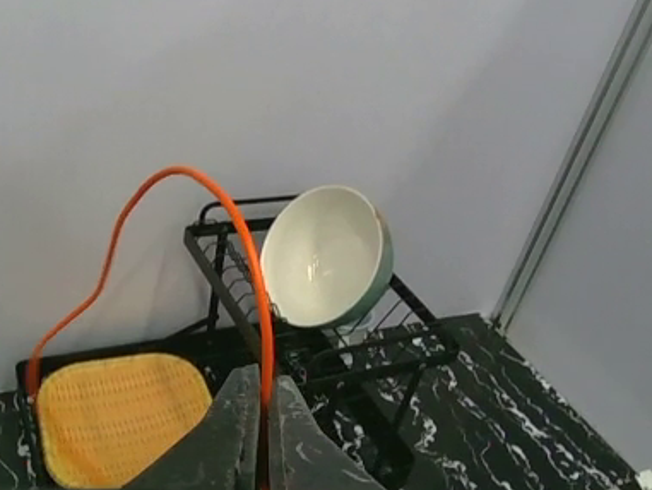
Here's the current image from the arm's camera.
**Question:** What's the depth to pixel column 356, row 52?
a) 1351 mm
b) 2370 mm
c) 439 mm
d) 770 mm
**Answer:** d) 770 mm

**Question:** the camera and pixel column 534, row 393 less than 700 mm apart?
a) Yes
b) No
**Answer:** b) No

**Question:** closer one? pixel column 493, row 391 / pixel column 343, row 98
a) pixel column 493, row 391
b) pixel column 343, row 98
**Answer:** b) pixel column 343, row 98

**Question:** How far does the camera sit from pixel column 498, row 453?
a) 1312 mm
b) 908 mm
**Answer:** b) 908 mm

**Question:** How much farther from the camera is pixel column 569, row 444 than pixel column 260, row 124?
a) 188 mm
b) 93 mm
**Answer:** a) 188 mm

